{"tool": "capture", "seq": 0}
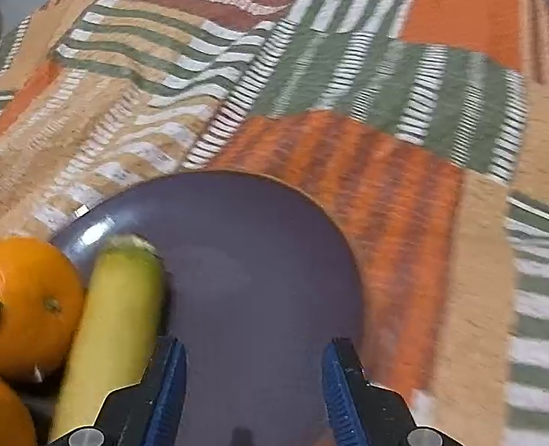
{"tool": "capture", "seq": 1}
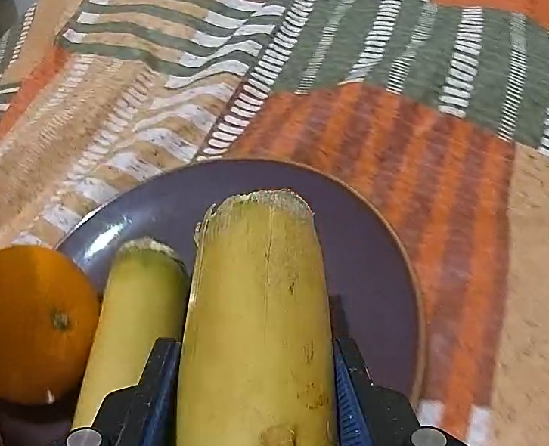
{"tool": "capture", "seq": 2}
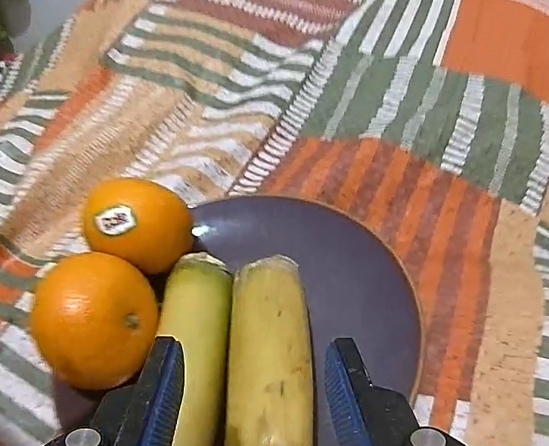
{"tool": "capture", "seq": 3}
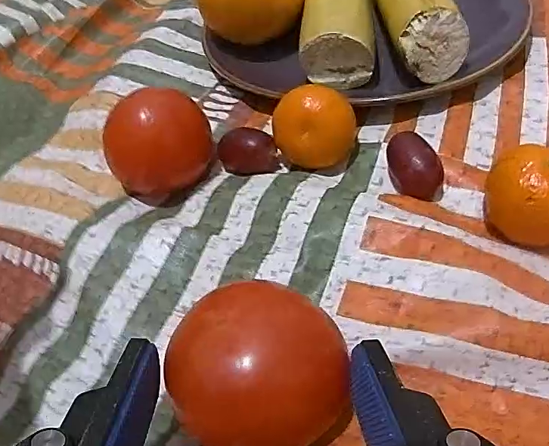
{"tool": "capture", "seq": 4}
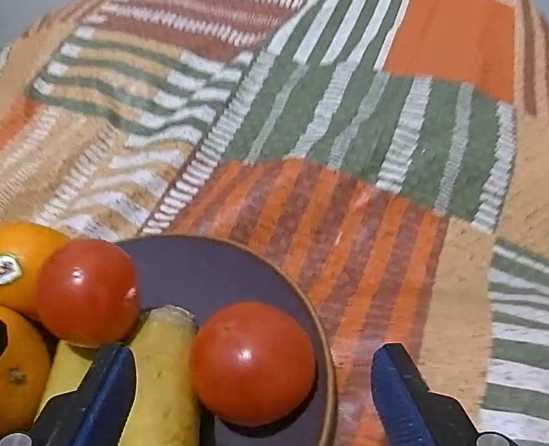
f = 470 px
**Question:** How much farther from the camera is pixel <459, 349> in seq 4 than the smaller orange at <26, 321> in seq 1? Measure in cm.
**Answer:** 4.6

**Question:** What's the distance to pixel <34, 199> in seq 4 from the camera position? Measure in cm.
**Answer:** 31.6

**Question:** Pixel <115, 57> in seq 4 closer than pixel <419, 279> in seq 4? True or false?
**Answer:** false

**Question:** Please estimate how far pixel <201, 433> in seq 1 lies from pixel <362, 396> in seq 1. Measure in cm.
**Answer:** 3.3

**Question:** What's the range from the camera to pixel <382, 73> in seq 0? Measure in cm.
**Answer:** 33.5

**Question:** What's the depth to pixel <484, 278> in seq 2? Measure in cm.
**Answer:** 25.3

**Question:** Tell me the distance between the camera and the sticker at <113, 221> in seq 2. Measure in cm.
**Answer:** 22.3

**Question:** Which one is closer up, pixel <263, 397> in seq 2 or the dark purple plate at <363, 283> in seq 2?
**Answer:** pixel <263, 397> in seq 2

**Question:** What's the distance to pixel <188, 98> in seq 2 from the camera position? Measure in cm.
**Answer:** 39.1

